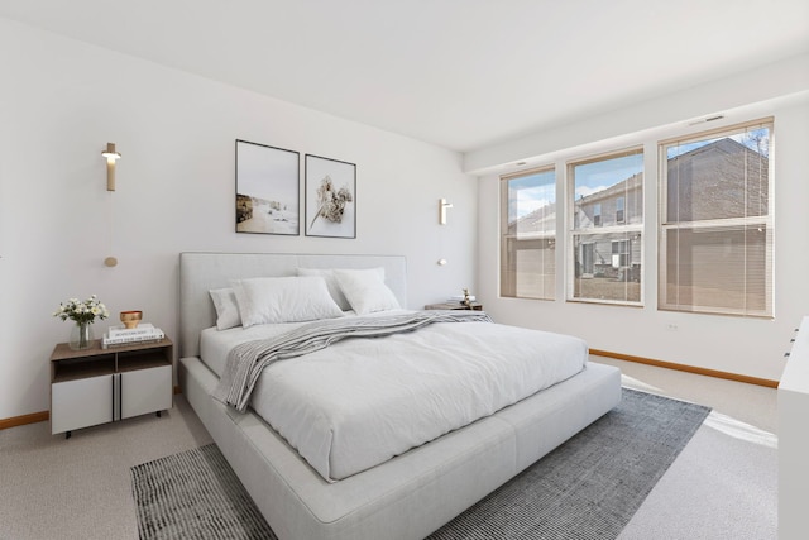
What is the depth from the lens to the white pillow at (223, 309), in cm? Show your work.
Edges: (221, 288), (230, 328)
Actual size across the view ≈ 33.7 cm
Apparent size = √((230 − 221)² + (328 − 288)²) = 41 px
Focal length ≈ 380 px
Distance from the camera = focal length × actual size / apparent size = 380 × 33.7 / 41 = 312.3 cm
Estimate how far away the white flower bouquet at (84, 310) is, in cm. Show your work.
Edges: (53, 315), (106, 307)
Actual size across the view ≈ 35.2 cm
Apparent size = √((106 − 53)² + (315 − 307)²) = 54 px
Distance from the camera = focal length × actual size / apparent size = 380 × 35.2 / 54 = 247.7 cm
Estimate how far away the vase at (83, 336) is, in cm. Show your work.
Edges: (81, 323), (81, 350)
Actual size across the view ≈ 17.7 cm
Apparent size = 350 − 323 = 27 px
Distance from the camera = focal length × actual size / apparent size = 380 × 17.7 / 27 = 249.1 cm
